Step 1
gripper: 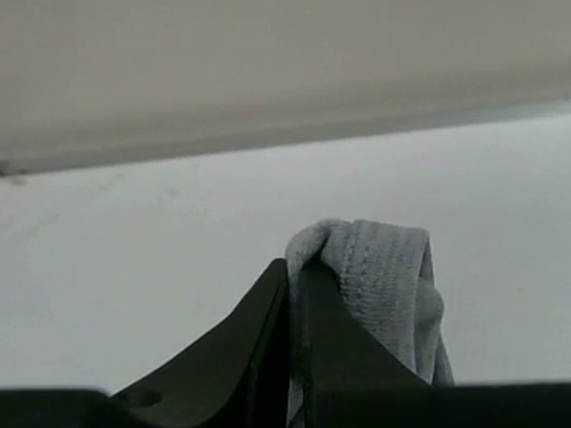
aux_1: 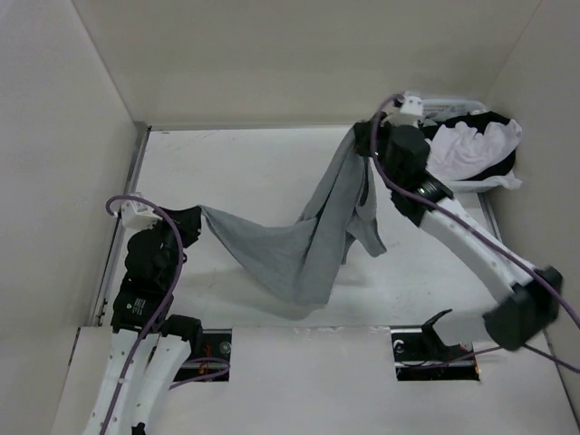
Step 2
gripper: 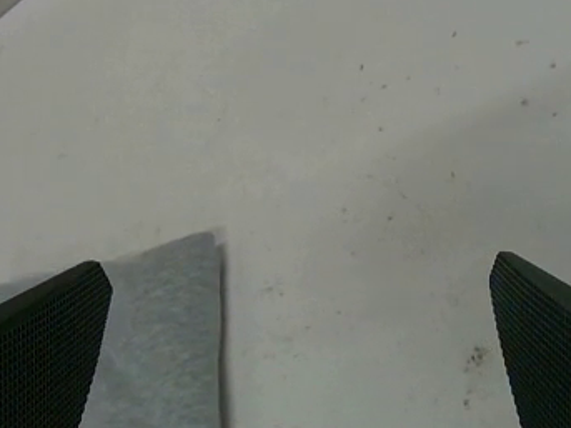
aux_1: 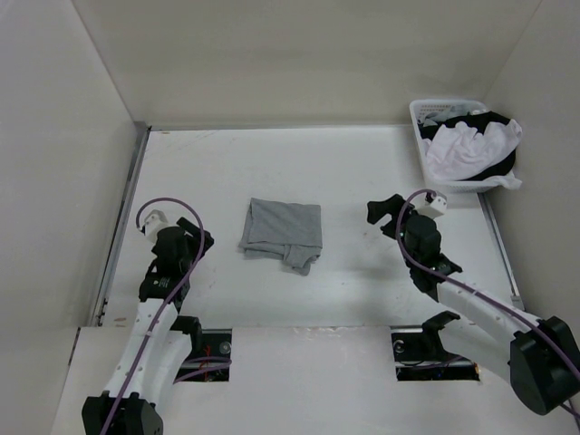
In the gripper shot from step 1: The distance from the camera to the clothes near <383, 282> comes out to 12.7cm.
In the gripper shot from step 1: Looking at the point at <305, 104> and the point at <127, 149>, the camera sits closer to the point at <305, 104>.
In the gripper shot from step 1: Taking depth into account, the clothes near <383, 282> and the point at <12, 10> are 60.3cm apart.
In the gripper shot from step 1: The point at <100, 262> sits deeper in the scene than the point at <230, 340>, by 57.9cm.
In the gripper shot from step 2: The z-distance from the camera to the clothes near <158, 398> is 36.1cm.
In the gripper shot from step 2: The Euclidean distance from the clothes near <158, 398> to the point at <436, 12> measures 25.0cm.
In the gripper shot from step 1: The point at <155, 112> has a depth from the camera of 71.8cm.
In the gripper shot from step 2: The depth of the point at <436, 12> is 31.9cm.
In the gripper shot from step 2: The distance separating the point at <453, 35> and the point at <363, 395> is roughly 17.3cm.
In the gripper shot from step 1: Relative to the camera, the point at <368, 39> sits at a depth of 55.4cm.
